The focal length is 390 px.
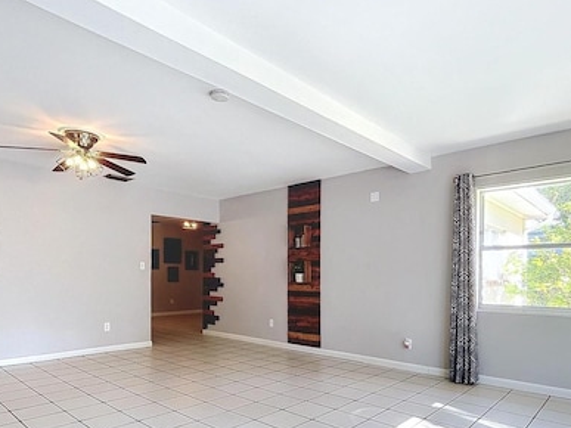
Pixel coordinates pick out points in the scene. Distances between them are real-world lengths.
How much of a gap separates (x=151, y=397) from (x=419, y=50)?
370 centimetres

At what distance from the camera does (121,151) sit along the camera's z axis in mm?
4853

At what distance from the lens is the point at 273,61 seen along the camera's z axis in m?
2.89

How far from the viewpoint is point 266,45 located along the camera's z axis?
2.70 m

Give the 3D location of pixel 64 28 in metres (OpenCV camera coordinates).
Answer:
(-1.31, -1.06, 2.52)

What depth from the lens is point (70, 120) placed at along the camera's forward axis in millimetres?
3860

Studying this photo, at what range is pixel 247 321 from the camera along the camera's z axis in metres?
6.91

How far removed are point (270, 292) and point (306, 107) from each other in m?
4.06

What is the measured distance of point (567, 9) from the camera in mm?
2353

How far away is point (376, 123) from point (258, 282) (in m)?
3.75

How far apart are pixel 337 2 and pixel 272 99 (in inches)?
34.8

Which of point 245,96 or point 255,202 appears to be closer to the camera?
point 245,96

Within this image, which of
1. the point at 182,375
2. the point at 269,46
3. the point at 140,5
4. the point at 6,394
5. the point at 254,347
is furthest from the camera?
the point at 254,347

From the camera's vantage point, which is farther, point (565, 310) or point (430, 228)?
point (430, 228)

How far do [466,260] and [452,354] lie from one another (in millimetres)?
1089

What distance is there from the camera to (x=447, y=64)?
2.91 metres

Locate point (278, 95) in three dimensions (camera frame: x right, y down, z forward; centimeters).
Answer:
(-5, -82, 298)

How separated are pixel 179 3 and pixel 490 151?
3638mm

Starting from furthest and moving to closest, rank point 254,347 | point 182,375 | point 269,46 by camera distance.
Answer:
point 254,347
point 182,375
point 269,46

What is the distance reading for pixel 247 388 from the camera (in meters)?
3.95

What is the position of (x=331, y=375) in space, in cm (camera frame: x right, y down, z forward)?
(55, 197, 451)

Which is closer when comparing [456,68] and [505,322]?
[456,68]

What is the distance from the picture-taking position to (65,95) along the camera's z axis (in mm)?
3345
